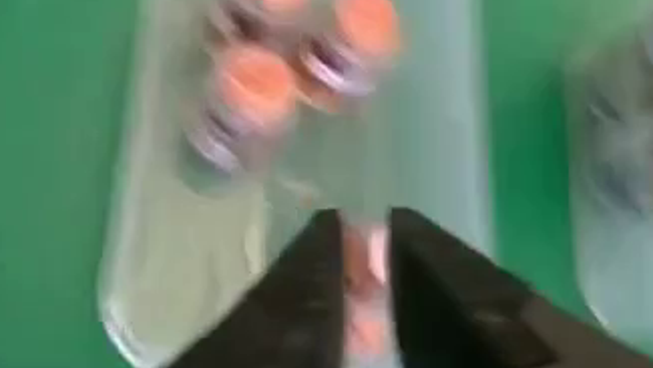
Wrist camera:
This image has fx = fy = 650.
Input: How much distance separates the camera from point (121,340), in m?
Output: 0.269
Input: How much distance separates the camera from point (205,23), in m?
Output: 0.304
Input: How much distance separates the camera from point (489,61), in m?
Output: 0.393
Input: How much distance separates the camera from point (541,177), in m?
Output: 0.383
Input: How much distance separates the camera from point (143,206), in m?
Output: 0.288
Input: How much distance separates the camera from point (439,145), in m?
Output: 0.287
